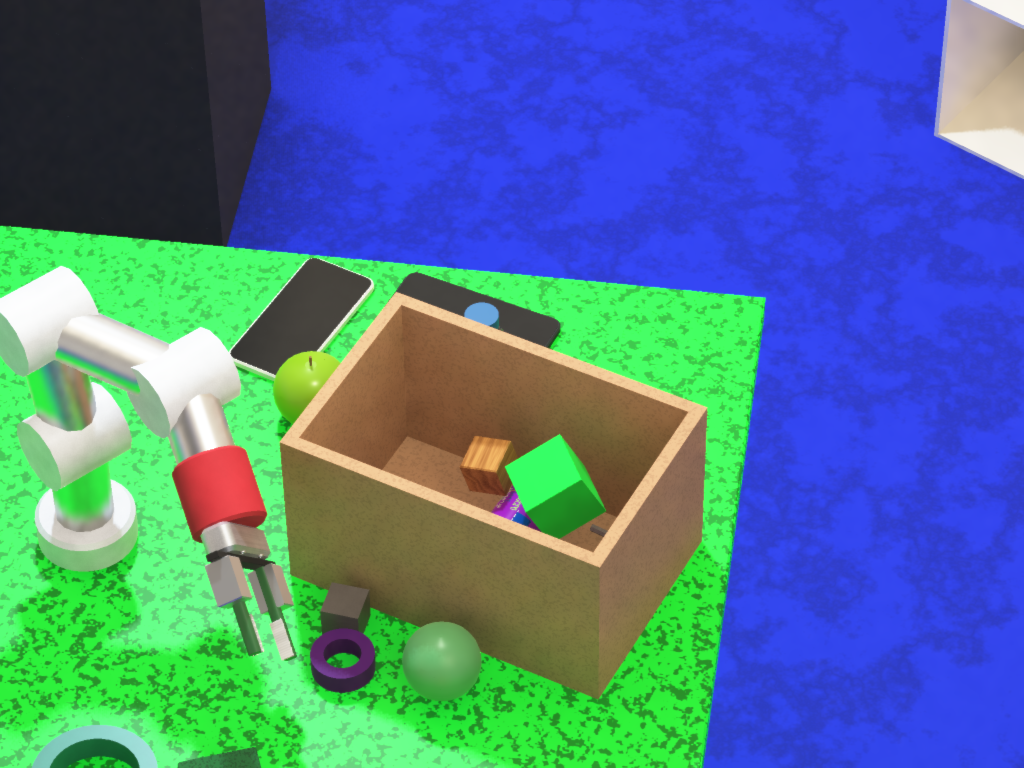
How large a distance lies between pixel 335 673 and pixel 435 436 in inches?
11.19

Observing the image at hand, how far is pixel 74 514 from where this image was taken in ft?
10.41

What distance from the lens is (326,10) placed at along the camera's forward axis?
15.289 feet

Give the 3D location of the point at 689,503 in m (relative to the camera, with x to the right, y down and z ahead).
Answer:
(0.152, 0.102, 3.148)

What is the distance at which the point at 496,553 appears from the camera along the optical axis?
3.03 m

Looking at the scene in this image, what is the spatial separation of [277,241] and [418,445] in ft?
3.65

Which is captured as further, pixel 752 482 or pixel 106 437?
pixel 752 482

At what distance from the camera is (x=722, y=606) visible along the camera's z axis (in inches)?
124.87

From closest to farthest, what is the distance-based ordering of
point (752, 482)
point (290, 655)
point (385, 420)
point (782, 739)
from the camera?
point (290, 655) < point (385, 420) < point (782, 739) < point (752, 482)

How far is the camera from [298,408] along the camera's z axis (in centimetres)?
327.8

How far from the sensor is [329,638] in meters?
3.12

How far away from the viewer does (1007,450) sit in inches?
162.49

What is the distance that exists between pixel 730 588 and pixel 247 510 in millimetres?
1087

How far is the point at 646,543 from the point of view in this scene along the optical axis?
307.3 centimetres

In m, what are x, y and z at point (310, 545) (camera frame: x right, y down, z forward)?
(-0.173, 0.138, 3.155)

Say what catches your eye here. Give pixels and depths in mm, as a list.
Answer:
- ball (441, 661): 3055 mm

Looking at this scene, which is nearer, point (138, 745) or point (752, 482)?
point (138, 745)

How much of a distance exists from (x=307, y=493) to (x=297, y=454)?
0.05 metres
